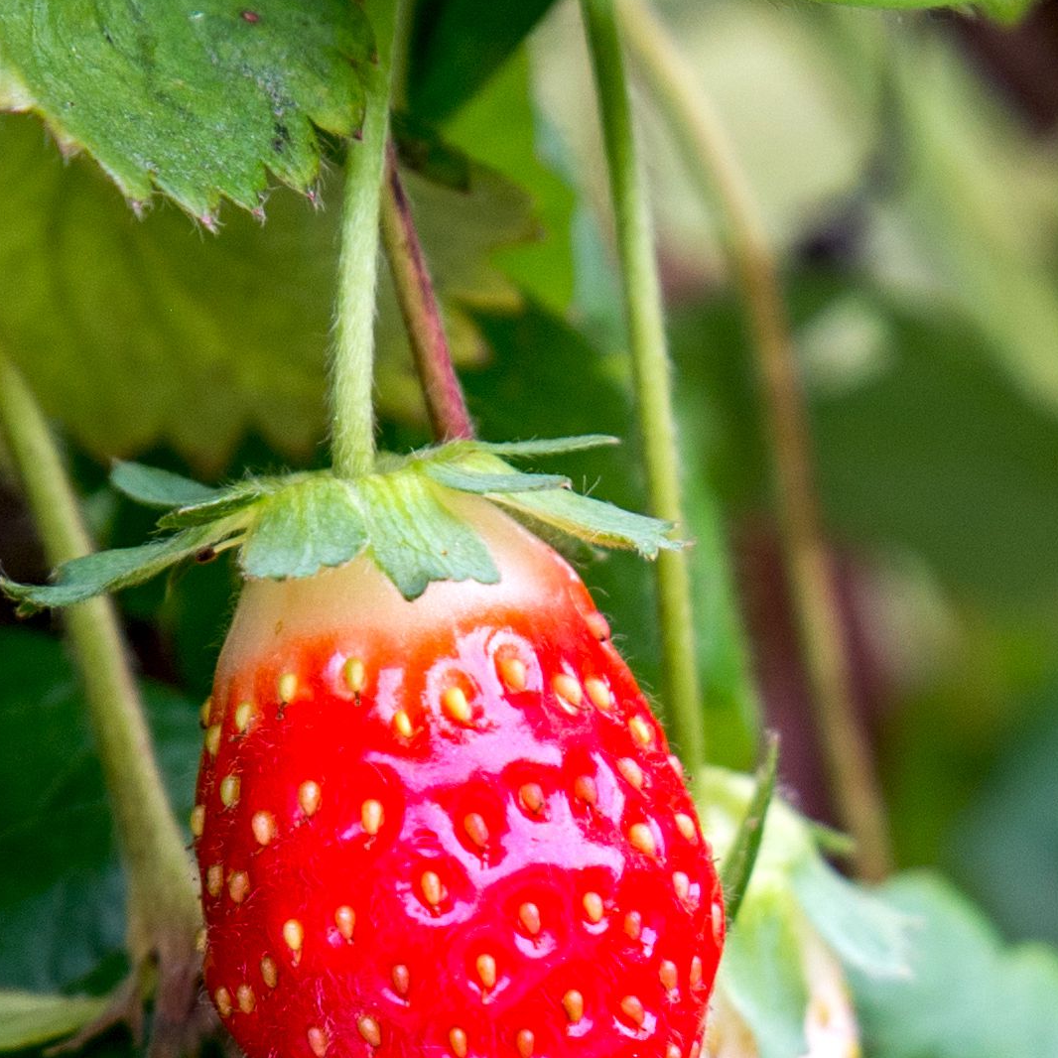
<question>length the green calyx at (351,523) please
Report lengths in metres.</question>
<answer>0.029</answer>
